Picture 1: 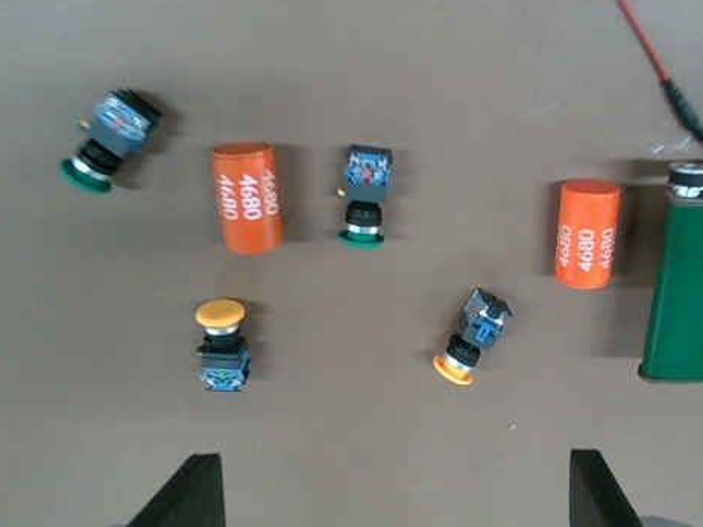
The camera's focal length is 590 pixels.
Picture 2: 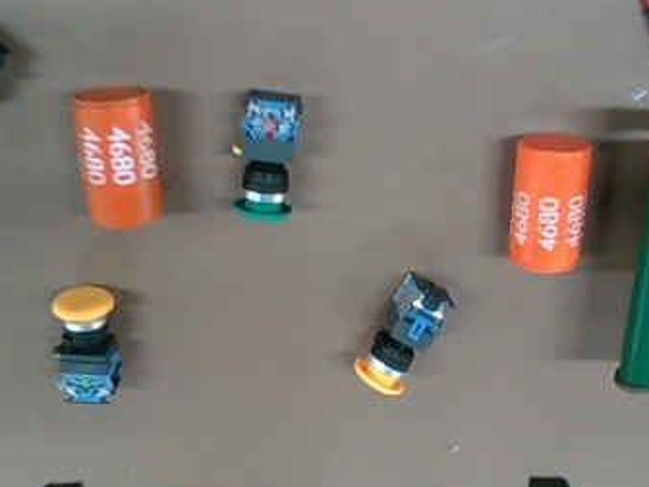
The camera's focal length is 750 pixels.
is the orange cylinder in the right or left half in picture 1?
Left.
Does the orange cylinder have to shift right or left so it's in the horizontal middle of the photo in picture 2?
Right.
